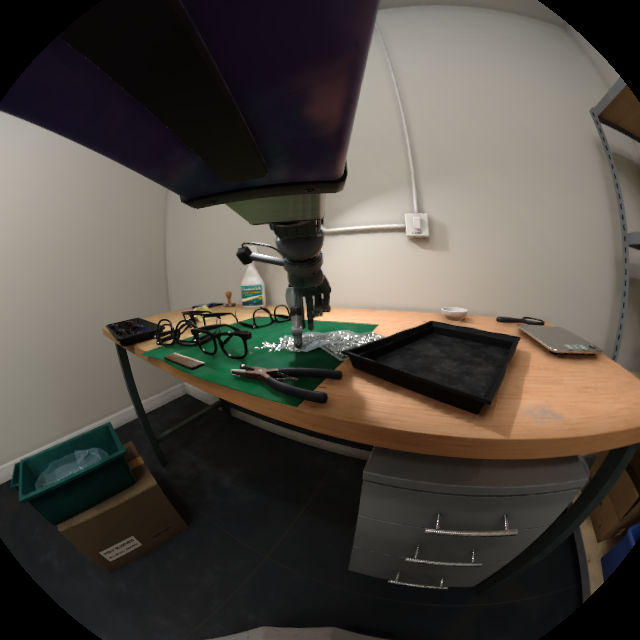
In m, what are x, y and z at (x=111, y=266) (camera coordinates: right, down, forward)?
(-1.339, -0.344, 1.046)

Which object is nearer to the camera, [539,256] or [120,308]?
[539,256]

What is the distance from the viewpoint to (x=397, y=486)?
0.288 metres

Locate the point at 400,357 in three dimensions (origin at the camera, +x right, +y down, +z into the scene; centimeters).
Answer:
(13.5, 6.3, 37.1)

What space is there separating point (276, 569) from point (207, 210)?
5.581 feet

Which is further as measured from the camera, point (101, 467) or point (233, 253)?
point (233, 253)

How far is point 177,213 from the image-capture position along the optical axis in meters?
1.288

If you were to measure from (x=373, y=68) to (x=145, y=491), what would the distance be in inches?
72.84

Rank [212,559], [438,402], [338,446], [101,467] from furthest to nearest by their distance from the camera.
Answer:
[338,446] → [212,559] → [101,467] → [438,402]

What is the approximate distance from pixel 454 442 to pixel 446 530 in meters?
0.229

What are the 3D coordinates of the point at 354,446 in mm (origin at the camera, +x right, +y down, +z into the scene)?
(153, 559, 920)

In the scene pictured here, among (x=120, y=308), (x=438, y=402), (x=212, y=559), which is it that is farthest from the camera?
(x=120, y=308)

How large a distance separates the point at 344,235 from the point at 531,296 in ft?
2.419

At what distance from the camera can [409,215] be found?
27.21 inches

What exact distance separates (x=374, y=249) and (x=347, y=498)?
3.300 ft

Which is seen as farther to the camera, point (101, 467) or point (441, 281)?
point (441, 281)

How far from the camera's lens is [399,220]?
29.14 inches

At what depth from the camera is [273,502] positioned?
0.752 m

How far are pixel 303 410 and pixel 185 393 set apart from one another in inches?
72.15

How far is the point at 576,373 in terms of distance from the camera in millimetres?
207

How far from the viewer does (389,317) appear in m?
0.690

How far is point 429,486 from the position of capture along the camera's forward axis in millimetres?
259

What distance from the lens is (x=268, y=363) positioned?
0.369 m
